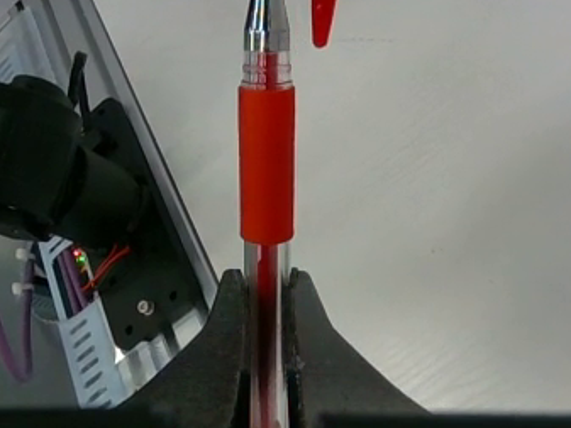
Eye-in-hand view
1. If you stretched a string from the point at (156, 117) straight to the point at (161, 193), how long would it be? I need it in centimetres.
The segment joining the point at (156, 117) and the point at (161, 193) has a length of 6.9 cm.
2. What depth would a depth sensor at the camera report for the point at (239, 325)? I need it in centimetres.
From the viewpoint of this photo, the point at (239, 325) is 11.0 cm away.
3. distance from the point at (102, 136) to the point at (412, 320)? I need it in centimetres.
The Euclidean distance from the point at (102, 136) to the point at (412, 320) measures 27.8 cm.
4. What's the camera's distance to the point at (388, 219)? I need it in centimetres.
The scene depth at the point at (388, 219) is 38.0 cm.
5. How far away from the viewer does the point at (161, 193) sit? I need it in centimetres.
The point at (161, 193) has a depth from the camera of 47.0 cm.
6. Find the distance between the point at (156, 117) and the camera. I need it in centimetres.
Judging by eye, the point at (156, 117) is 50.4 cm from the camera.
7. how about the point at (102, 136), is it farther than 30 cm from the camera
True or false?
True.
